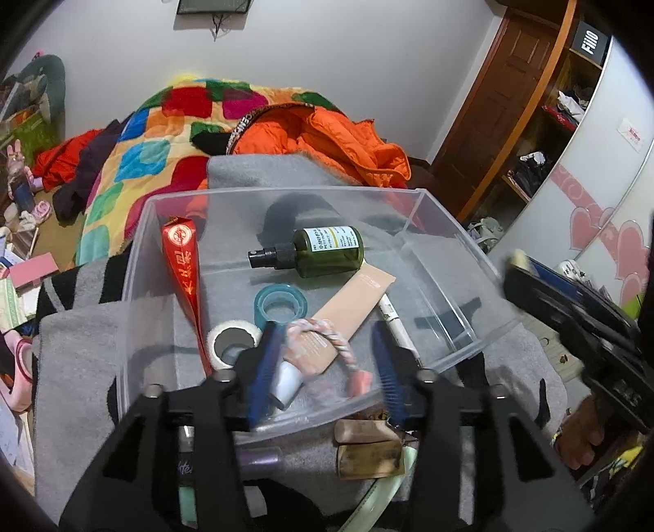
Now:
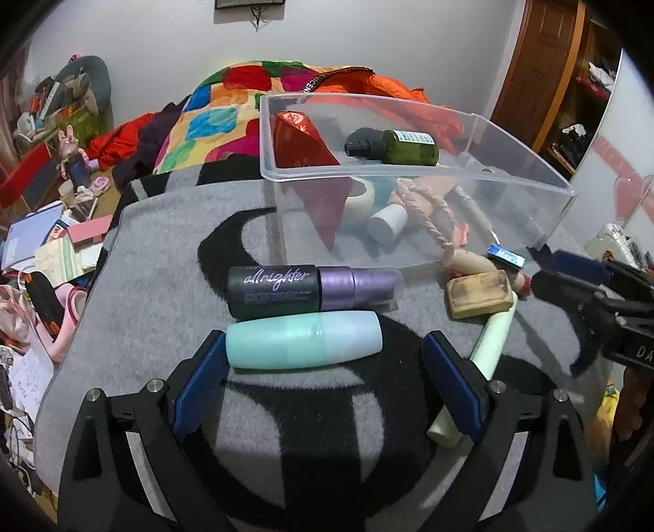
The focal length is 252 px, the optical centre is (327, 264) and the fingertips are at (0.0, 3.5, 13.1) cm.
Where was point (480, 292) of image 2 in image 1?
[369, 465]
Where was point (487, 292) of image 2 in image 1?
[376, 466]
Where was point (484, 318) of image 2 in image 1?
[373, 481]
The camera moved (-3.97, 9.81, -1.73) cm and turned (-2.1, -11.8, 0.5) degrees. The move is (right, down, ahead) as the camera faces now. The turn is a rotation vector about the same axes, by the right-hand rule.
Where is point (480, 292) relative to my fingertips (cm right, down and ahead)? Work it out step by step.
In image 1: (369, 465)
Lens distortion: too large to triangulate
Estimated depth ≈ 12.6 cm
Right of the camera ≈ 8.9 cm
Down from the camera ≈ 1.6 cm
From the fingertips = (right, down, depth) - fingertips = (8.9, 1.6, 12.6) - (0.0, 3.5, 13.1) = (8.9, -1.9, -0.5) cm
If I closed now, would that point be between the fingertips? no
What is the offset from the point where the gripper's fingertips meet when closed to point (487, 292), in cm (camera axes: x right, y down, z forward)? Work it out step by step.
In image 1: (376, 466)
Lens distortion: too large to triangulate
Estimated depth ≈ 12.4 cm
Right of the camera ≈ 9.3 cm
Down from the camera ≈ 1.6 cm
From the fingertips = (right, down, depth) - fingertips = (9.3, 1.6, 12.4) - (0.0, 3.5, 13.1) = (9.3, -1.9, -0.7) cm
If I closed now, would that point be between the fingertips? no
